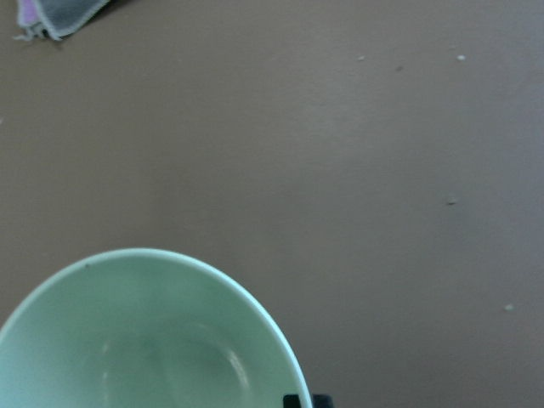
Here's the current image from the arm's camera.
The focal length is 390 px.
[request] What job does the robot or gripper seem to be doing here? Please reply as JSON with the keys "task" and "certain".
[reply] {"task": "possibly reaching for or moving the round, open container near the gripper", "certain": false}
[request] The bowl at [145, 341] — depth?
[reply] about 0.198 m
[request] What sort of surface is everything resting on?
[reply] A plain, brownish-grey flat surface with a few crumbs
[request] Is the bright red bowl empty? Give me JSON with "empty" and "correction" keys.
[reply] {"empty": true, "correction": "the bowl is pale green, not bright red"}
